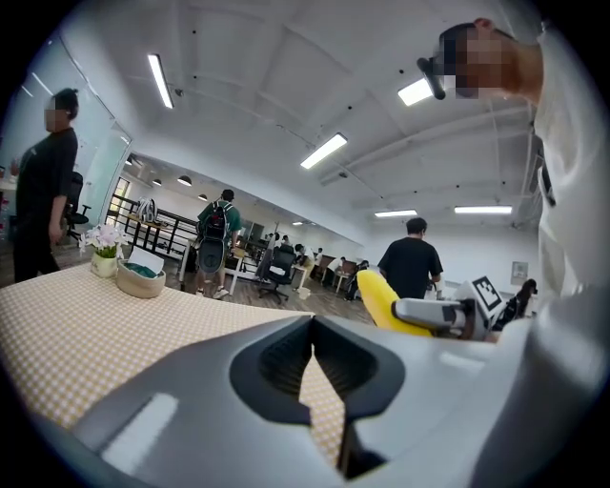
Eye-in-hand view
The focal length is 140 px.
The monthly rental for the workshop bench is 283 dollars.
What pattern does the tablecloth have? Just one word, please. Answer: Checkered
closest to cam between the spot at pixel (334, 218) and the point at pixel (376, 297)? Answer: the point at pixel (376, 297)
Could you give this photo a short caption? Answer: A gripper's view over a covered table in a busy open office.
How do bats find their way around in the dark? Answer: Many bats use echolocation, making calls and listening for the echoes.
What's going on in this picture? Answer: A fisheye camera looks past dark gripper jaws at a cloth-covered table with flowers and a basket, while several people stand or sit around a bright office space.
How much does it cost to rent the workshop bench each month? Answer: 283 dollars
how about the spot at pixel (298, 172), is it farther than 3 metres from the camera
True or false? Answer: true
